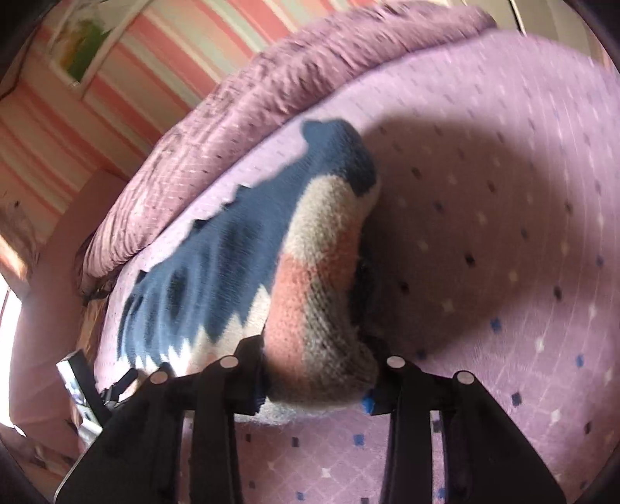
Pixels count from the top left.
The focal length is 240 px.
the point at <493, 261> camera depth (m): 0.127
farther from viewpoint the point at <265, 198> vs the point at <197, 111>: point at <197, 111>
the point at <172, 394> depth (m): 0.062
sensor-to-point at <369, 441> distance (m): 0.114
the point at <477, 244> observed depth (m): 0.139
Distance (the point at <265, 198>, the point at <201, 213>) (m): 0.279
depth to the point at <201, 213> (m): 0.475
